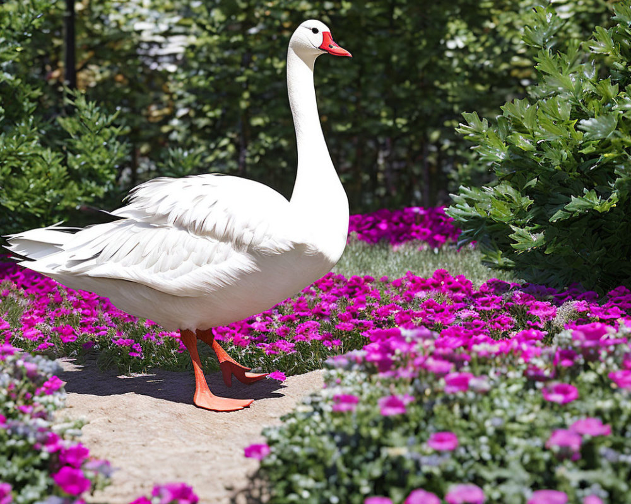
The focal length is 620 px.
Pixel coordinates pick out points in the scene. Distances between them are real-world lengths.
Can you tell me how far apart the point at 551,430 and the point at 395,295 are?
2.94 m

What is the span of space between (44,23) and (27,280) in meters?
5.40

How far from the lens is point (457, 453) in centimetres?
217

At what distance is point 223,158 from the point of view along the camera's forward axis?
35.0ft

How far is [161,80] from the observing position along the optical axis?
37.7 ft

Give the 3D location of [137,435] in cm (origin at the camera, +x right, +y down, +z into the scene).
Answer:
(-94, 97, 326)

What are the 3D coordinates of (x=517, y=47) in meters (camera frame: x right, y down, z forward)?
(3.12, -3.15, 9.53)

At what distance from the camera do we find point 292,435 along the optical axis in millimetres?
2520

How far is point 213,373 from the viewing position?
179 inches

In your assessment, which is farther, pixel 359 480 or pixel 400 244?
pixel 400 244

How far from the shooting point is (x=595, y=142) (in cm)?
420

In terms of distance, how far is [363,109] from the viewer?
10680mm

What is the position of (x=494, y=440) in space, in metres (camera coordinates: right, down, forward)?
(0.66, 0.69, 2.27)

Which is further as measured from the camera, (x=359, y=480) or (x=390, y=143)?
(x=390, y=143)

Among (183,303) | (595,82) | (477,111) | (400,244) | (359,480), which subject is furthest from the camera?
(477,111)

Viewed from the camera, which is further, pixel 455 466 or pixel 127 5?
pixel 127 5

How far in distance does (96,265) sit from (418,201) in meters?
8.89

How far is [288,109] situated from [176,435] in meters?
7.74

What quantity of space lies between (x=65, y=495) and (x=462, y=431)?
1.45 metres

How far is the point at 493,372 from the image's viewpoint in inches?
102

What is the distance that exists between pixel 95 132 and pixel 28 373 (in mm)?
5592

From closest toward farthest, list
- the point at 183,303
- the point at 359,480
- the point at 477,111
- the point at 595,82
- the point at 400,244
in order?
1. the point at 359,480
2. the point at 183,303
3. the point at 595,82
4. the point at 400,244
5. the point at 477,111

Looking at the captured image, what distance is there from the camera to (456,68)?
10.1 m
